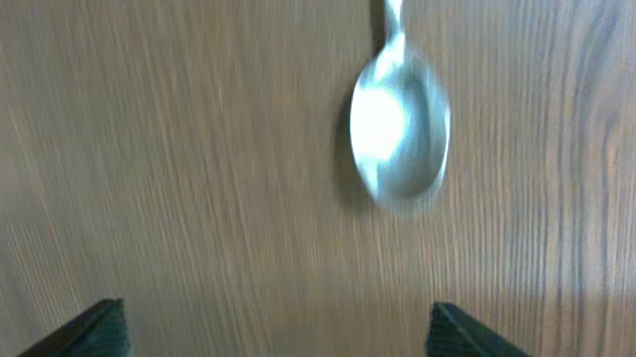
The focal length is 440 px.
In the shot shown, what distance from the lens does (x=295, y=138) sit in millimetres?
205

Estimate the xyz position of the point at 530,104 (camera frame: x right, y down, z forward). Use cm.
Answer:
(9.2, -3.3, 19.8)

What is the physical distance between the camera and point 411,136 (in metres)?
0.203

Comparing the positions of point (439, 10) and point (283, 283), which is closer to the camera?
point (439, 10)

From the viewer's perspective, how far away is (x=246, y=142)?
0.206m

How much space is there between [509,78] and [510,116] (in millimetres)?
16

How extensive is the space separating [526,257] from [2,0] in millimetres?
279

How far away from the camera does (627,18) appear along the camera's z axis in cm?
18.7

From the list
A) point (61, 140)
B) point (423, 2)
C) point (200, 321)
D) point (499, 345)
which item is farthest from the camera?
point (200, 321)

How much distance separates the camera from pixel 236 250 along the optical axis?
22.3cm

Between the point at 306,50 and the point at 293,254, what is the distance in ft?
0.330

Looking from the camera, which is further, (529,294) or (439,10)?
(529,294)

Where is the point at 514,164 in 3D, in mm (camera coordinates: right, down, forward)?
(88, -7, 206)

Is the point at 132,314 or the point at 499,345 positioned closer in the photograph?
the point at 499,345

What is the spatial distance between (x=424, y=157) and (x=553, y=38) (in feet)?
0.234

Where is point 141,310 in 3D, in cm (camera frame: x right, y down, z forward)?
(-9.9, 7.4, 23.7)

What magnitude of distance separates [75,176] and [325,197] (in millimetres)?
129

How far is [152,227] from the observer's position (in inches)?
8.72

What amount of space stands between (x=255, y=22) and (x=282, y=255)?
115mm

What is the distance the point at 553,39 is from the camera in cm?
18.9

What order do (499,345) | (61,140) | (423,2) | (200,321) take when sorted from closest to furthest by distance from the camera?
(499,345) → (423,2) → (61,140) → (200,321)

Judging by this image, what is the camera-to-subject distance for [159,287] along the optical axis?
0.761 ft

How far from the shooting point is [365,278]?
0.226 meters
